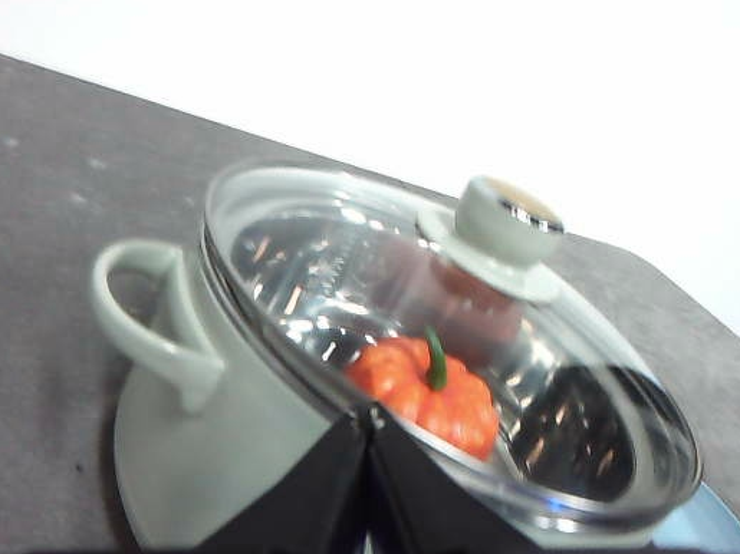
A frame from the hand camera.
Question: Depth reading at the spot at pixel (380,69)? Answer in a sentence.
Answer: From where the picture was taken, the spot at pixel (380,69) is about 835 millimeters away.

Question: Depth reading at the spot at pixel (618,86)? Answer in a sentence.
Answer: From where the picture was taken, the spot at pixel (618,86) is about 993 millimeters away.

Question: Depth reading at the spot at pixel (579,144)? Answer in a sentence.
Answer: From where the picture was taken, the spot at pixel (579,144) is about 1033 millimeters away.

Question: Depth reading at the spot at pixel (447,3)? Answer in a sentence.
Answer: From where the picture was taken, the spot at pixel (447,3) is about 816 millimeters away.

Question: Depth reading at the spot at pixel (344,482)? Answer in a sentence.
Answer: From where the picture was taken, the spot at pixel (344,482) is about 95 millimeters away.

Question: Depth reading at the spot at pixel (686,204)? Answer in a sentence.
Answer: From where the picture was taken, the spot at pixel (686,204) is about 1201 millimeters away.

Question: Need depth of the spot at pixel (207,431) from the camera. Answer in a sentence.
Answer: The scene depth at the spot at pixel (207,431) is 227 millimeters.

